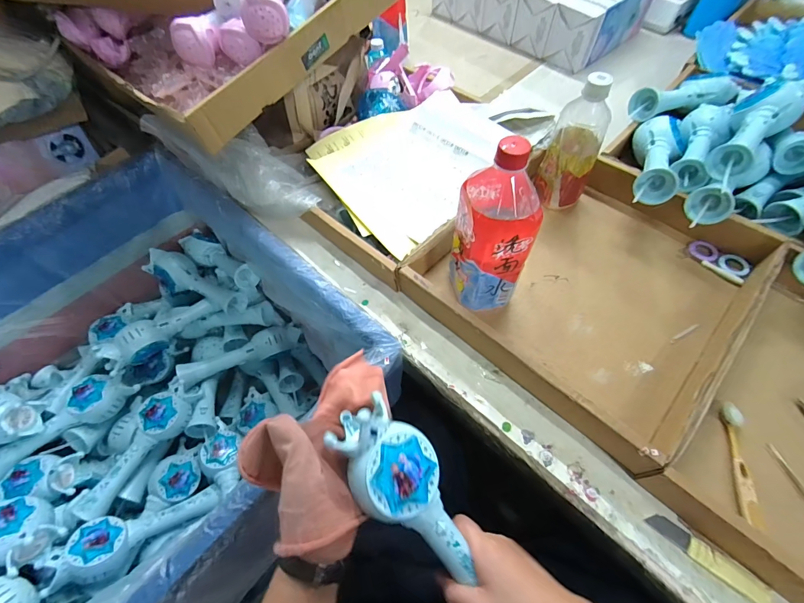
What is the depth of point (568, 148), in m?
0.498
